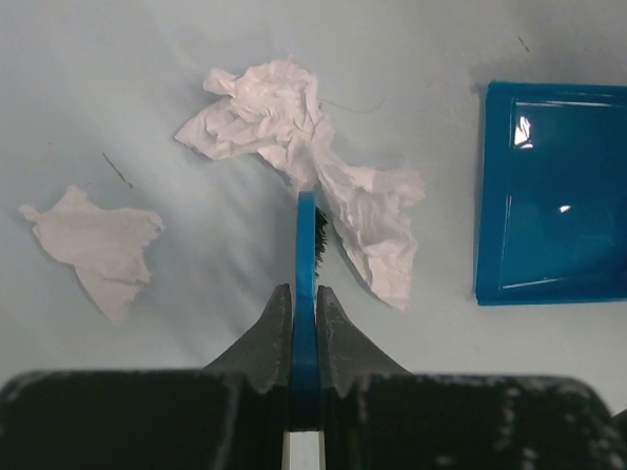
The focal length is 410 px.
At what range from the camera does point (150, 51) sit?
0.737 feet

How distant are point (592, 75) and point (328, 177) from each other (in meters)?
0.16

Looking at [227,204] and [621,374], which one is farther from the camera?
[621,374]

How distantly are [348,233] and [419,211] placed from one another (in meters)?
0.04

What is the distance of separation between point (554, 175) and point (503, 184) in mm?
31

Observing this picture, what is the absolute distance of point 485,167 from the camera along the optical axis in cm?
23.9

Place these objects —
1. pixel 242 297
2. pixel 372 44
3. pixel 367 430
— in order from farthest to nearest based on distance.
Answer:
pixel 242 297 > pixel 372 44 > pixel 367 430

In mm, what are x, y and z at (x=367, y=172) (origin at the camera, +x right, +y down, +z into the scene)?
(31, -36, 239)

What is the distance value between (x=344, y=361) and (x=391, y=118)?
0.18 meters

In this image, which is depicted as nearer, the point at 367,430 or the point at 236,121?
the point at 367,430

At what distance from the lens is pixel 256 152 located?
0.24 meters

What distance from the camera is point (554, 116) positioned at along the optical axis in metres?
0.23

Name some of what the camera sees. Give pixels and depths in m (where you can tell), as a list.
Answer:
- smaller scrap (92,242): 0.236 m
- small blue brush (307,242)
- large crumpled white paper scrap (307,175): 0.239 m

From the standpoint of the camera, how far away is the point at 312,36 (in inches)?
8.85

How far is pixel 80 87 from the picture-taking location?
22.8cm

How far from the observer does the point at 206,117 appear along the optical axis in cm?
23.1

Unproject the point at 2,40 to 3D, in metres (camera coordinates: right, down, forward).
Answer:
(-0.169, -0.106, 0.223)

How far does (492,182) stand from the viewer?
0.790ft
